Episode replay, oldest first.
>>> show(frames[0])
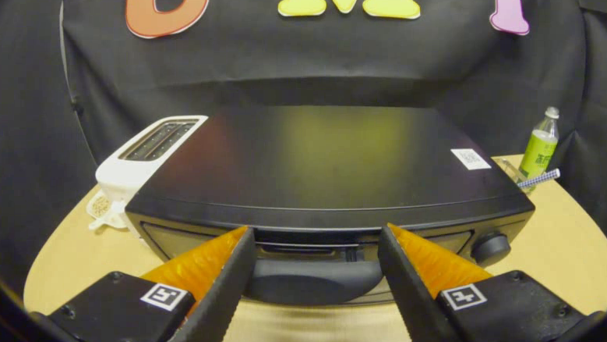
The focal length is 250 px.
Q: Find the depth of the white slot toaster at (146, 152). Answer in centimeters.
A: 29.9
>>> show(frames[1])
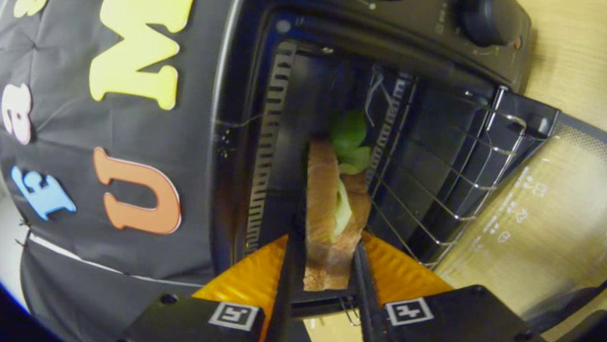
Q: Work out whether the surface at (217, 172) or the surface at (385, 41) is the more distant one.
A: surface at (217, 172)
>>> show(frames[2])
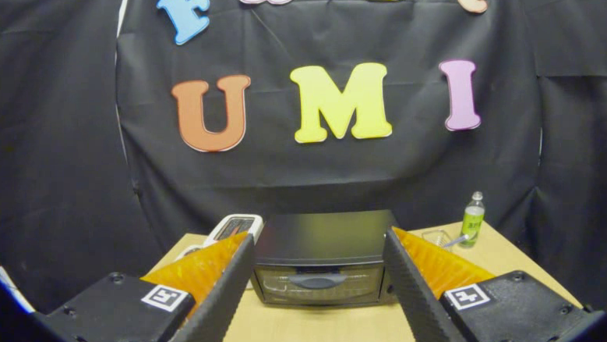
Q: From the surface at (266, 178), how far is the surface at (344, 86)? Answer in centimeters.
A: 47.4
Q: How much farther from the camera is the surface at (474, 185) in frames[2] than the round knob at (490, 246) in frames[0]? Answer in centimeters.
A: 71.2
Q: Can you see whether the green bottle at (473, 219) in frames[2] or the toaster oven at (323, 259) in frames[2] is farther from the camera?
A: green bottle
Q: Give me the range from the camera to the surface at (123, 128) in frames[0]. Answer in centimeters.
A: 61.5
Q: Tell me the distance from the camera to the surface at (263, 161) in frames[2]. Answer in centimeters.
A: 90.8
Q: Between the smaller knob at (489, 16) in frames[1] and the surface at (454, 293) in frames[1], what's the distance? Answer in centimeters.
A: 13.4
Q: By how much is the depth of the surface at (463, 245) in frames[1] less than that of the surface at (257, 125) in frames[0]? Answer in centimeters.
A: 11.2
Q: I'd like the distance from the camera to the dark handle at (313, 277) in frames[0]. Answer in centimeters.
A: 12.9
